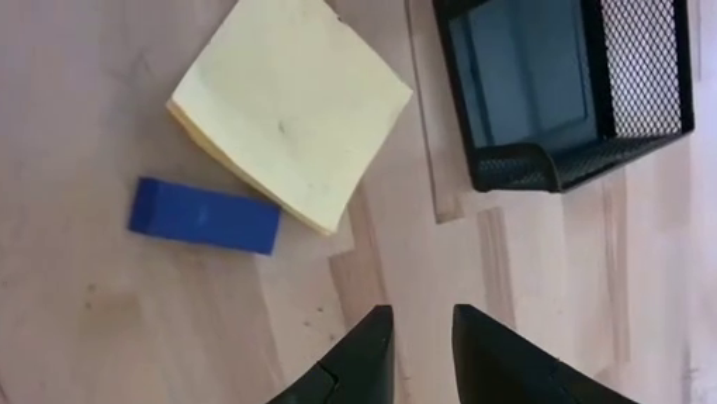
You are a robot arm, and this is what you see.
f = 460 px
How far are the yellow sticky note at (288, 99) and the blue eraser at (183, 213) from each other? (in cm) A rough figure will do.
6
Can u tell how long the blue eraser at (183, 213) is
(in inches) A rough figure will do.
2
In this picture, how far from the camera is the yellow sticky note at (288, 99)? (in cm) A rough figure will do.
18
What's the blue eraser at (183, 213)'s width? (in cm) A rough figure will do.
2
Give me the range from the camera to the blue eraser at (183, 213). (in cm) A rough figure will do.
16
